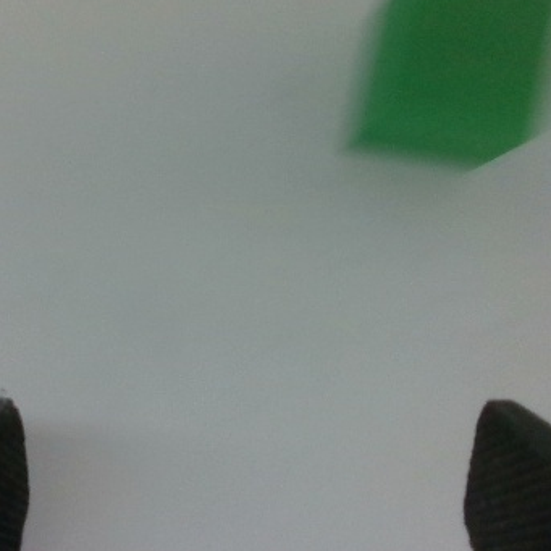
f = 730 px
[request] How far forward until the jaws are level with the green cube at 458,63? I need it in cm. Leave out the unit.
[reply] 13.0
